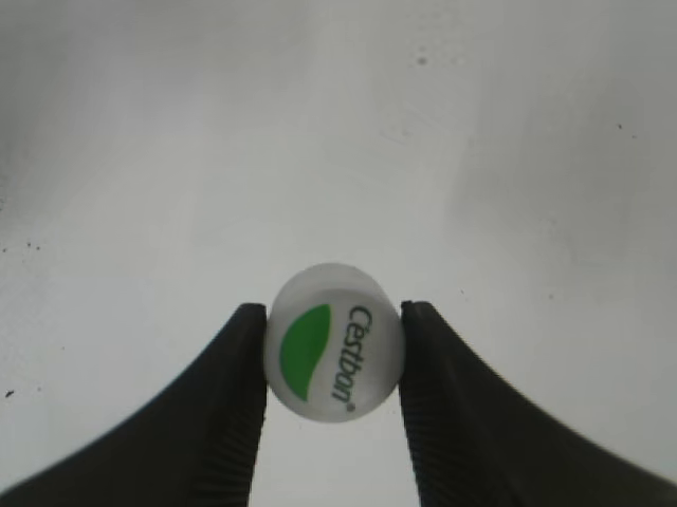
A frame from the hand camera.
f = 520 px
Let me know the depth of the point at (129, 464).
The camera is 6.3 centimetres from the point at (129, 464).

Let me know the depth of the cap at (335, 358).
The camera is 10.5 centimetres from the cap at (335, 358).

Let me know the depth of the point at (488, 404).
The camera is 7.8 centimetres from the point at (488, 404).

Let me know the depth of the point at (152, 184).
The camera is 16.7 centimetres from the point at (152, 184).

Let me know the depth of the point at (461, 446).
The camera is 7.3 centimetres from the point at (461, 446).

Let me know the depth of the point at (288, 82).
The camera is 15.6 centimetres from the point at (288, 82).

